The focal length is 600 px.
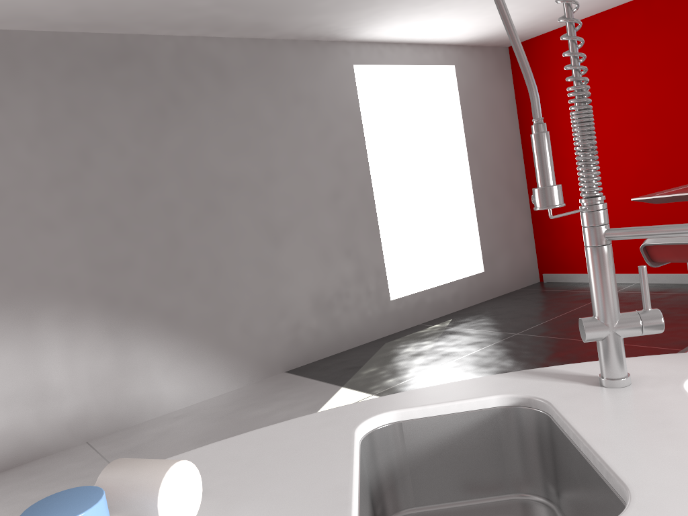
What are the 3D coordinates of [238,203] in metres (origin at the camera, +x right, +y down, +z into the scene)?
(-0.80, -0.41, 4.49)

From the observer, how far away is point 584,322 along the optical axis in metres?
0.97

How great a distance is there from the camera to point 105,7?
11.5 ft

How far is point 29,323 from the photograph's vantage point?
143 inches

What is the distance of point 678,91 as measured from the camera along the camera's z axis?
5195 mm

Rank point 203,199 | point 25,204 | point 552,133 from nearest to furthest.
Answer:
point 25,204 < point 203,199 < point 552,133

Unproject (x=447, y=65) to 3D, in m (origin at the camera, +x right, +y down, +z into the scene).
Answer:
(1.02, -1.90, 5.89)

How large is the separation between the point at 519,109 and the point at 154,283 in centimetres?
439

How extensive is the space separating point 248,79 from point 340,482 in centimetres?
418

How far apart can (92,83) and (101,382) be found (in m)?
1.95

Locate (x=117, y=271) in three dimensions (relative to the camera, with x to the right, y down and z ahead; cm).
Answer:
(-151, 9, 396)

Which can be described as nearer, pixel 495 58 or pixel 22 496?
pixel 22 496

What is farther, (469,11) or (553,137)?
(553,137)

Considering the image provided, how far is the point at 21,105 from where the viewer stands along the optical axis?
11.9 feet

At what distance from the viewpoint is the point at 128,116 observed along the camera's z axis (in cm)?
402

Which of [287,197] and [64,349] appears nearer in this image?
[64,349]

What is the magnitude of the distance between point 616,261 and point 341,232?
2884mm

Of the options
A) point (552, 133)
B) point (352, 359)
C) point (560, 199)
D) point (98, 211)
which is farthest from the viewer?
point (552, 133)

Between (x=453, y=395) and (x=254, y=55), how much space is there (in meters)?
4.08

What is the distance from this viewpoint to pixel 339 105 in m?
5.08

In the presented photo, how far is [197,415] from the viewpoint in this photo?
13.1 ft

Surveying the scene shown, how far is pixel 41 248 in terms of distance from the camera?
12.1 feet

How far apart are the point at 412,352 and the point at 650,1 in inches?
147
